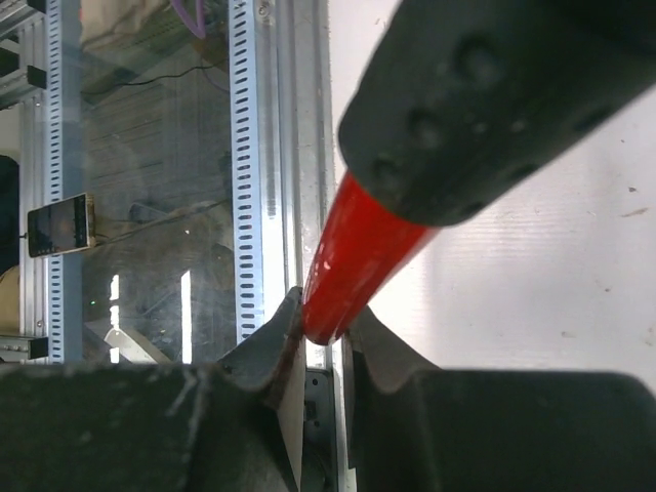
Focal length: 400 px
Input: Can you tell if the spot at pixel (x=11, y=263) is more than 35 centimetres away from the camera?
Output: yes
